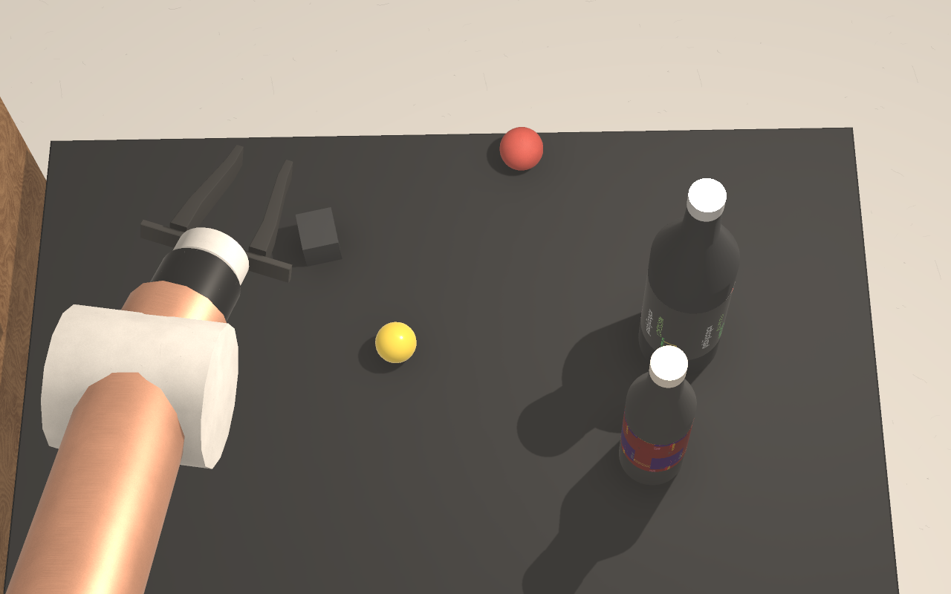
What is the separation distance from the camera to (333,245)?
1688mm

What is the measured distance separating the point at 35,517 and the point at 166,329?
0.18 meters

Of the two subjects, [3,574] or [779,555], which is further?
[3,574]

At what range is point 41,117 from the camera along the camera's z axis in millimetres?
2844

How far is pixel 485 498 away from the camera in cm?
162.0

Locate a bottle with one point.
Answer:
(657, 419)

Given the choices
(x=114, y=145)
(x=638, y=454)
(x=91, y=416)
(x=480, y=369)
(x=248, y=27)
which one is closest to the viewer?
(x=91, y=416)

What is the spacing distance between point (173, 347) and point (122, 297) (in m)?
0.47

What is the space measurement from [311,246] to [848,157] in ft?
1.76

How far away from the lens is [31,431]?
165.9 cm

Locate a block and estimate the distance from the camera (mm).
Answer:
(319, 237), 1688 mm

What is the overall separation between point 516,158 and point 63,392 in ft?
1.98

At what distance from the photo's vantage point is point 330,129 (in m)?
2.82

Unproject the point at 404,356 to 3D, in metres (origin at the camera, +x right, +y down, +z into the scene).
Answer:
(-0.066, 0.055, 1.650)

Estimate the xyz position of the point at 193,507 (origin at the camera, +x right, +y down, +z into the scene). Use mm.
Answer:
(-258, 193, 1625)

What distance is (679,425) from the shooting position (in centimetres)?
148.9

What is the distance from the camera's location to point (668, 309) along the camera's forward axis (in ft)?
5.03

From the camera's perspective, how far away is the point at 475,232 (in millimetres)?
1727

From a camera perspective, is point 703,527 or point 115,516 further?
point 703,527
